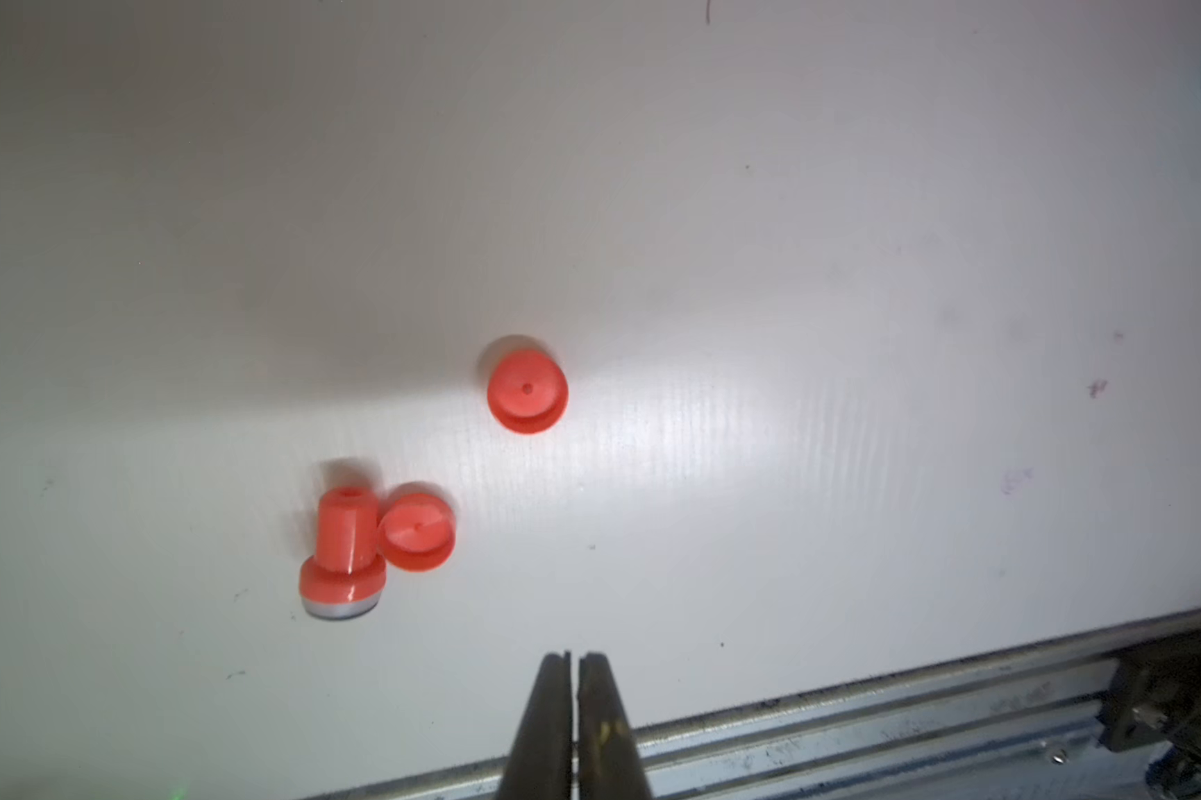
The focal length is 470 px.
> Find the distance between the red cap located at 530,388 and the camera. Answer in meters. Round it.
Its depth is about 0.16 m.
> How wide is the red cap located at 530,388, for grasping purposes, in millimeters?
It's about 26 mm across.
